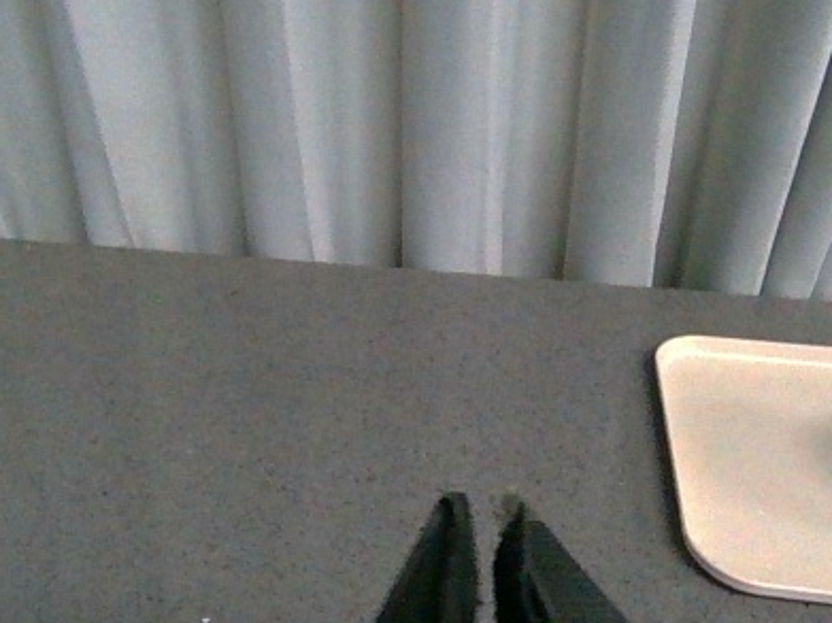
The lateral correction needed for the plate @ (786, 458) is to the right.
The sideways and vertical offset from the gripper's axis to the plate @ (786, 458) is 8 inches to the right and 9 inches down.
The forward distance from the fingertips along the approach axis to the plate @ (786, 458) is 12 inches.
